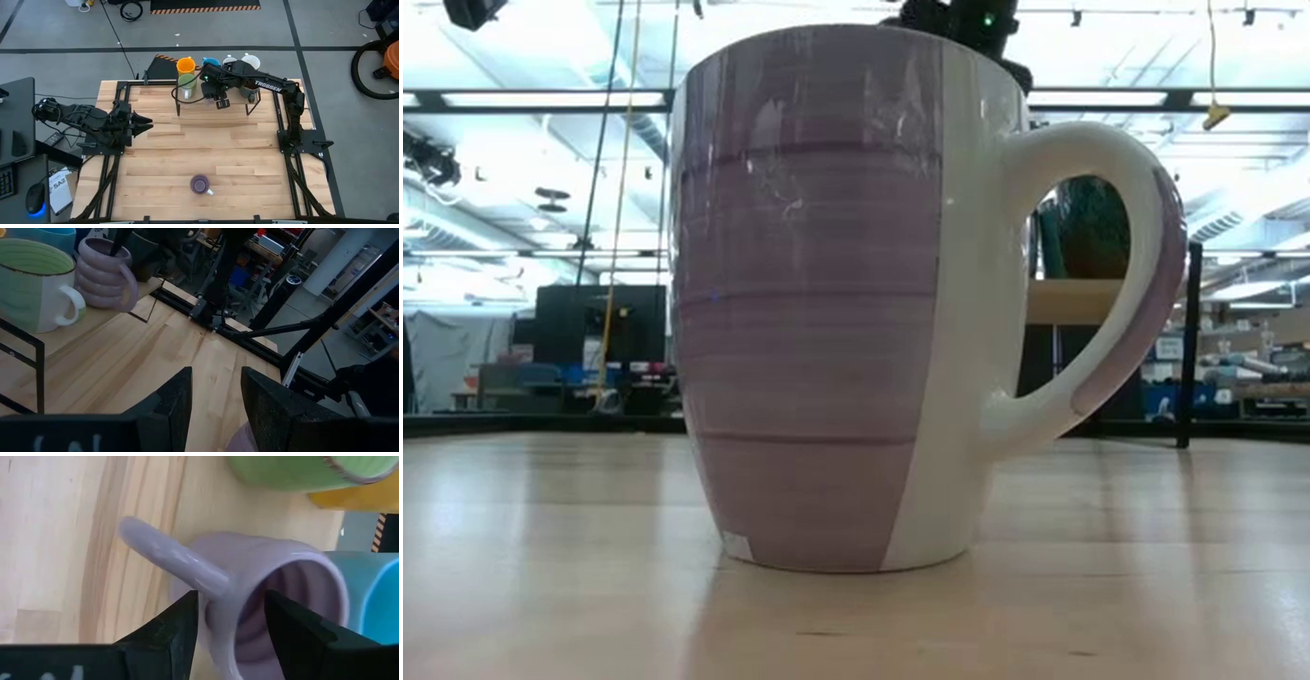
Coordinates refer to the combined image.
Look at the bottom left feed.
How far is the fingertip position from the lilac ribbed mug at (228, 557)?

approx. 2.2 cm

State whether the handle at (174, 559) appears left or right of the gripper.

left

